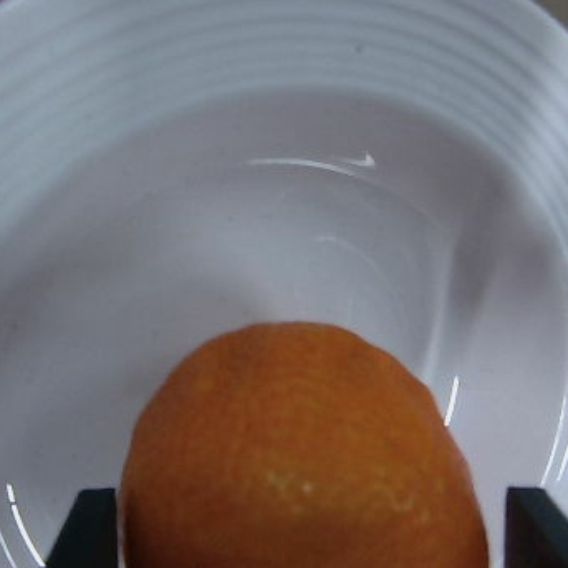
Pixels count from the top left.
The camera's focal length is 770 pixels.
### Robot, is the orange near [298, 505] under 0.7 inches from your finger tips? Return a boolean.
false

